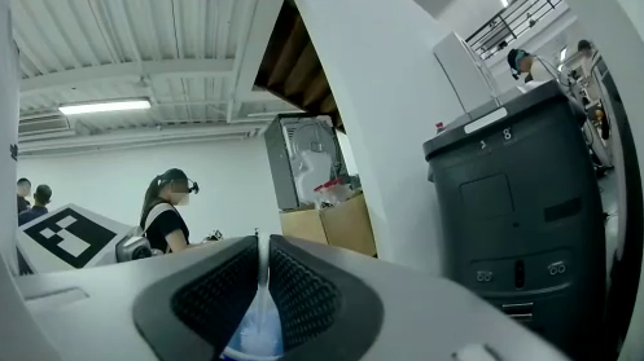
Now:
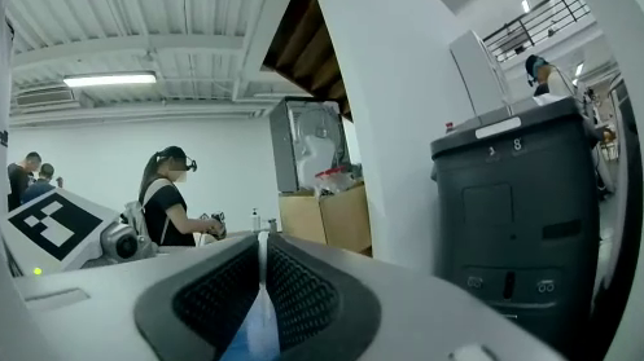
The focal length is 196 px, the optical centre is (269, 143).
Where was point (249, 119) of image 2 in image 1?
[244, 140]
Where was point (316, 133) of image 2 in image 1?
[312, 148]
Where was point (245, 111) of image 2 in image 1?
[240, 132]
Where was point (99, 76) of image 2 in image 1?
[94, 104]
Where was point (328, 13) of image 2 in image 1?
[313, 31]
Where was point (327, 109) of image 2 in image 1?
[320, 123]
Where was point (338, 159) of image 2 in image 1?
[336, 172]
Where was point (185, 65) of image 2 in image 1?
[179, 89]
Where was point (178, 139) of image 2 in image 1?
[176, 162]
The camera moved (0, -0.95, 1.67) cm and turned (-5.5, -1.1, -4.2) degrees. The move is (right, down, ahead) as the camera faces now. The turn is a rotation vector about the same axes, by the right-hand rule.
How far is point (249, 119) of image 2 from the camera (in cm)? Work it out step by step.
Same point in image 1: (244, 140)
Lens distortion: small
Corrected for the turn = (244, 140) rotated by (5.5, 1.1, 4.2) degrees = (249, 119)
Parallax in x = 249 − 249 = 0 px, too small to triangulate
Depth ≈ 331.4 cm
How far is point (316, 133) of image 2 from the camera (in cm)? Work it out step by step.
Same point in image 1: (312, 148)
Lens distortion: small
Corrected for the turn = (312, 148) rotated by (5.5, 1.1, 4.2) degrees = (316, 132)
Parallax in y = 132 − 133 = -1 px, too small to triangulate
Depth ≈ 156.2 cm
